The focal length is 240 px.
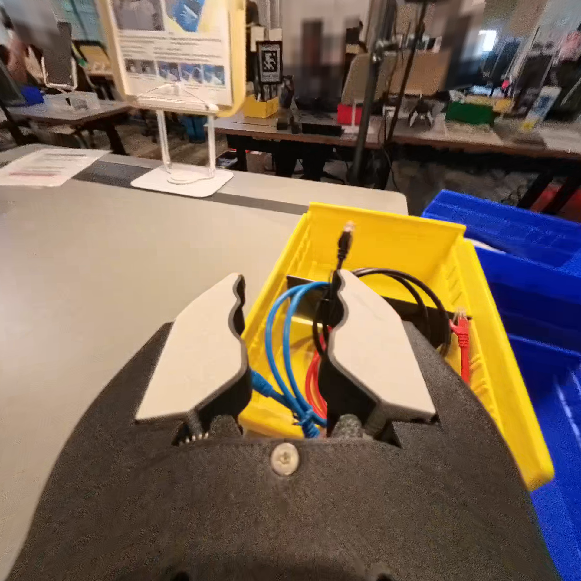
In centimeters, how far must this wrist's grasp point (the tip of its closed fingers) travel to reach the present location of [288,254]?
14.8

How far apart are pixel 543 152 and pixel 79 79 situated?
175.87 inches

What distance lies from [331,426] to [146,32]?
0.80 m

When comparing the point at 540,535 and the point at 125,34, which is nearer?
the point at 540,535

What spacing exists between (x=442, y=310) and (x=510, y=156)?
1.89 meters

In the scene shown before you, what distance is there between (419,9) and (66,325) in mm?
1737

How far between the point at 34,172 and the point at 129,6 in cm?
47.6

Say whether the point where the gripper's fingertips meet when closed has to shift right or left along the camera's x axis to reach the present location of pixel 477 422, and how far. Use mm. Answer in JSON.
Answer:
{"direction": "right", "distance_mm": 47}

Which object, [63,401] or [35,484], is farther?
[63,401]

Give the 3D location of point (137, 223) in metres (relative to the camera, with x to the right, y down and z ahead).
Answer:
(-0.313, -0.137, 0.501)

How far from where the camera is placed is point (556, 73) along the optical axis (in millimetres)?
2359

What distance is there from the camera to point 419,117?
160.0 cm

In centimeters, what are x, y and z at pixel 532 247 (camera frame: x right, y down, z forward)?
(48.4, -8.6, 48.7)

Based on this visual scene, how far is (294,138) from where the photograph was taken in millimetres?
1560

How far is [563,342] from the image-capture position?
0.37 metres

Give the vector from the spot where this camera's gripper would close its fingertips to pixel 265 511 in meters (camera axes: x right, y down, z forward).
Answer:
(-0.003, 0.048, -0.101)

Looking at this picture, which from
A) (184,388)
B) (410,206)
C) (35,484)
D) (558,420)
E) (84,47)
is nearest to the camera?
(184,388)

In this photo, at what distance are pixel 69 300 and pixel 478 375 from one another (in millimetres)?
509

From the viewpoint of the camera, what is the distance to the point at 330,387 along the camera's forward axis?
7.3 cm

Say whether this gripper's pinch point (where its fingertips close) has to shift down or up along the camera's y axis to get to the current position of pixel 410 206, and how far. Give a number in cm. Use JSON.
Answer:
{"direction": "up", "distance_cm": 82.2}

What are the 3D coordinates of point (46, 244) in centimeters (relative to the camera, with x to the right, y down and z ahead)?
(-44.3, -8.3, 44.2)

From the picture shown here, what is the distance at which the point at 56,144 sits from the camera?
2.06 m

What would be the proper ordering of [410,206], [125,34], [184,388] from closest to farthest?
1. [184,388]
2. [125,34]
3. [410,206]

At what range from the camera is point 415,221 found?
1.090ft

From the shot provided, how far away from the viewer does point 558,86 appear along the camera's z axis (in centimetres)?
237.9

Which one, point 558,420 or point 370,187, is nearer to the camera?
point 558,420

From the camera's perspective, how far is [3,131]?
172.5cm
